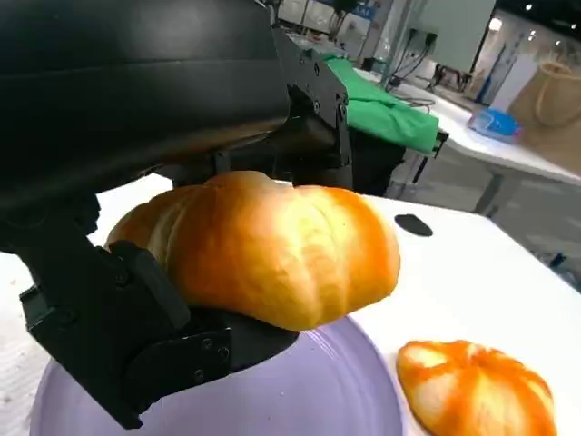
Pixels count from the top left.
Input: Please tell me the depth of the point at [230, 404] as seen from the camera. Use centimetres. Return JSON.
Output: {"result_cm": 21.6}
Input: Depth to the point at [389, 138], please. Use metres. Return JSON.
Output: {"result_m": 0.759}
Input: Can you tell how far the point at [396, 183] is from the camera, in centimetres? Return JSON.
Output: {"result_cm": 84.3}
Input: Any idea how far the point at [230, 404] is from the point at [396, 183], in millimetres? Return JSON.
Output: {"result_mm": 714}
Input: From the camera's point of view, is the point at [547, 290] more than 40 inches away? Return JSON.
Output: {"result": false}
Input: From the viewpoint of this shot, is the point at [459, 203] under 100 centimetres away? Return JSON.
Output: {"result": false}
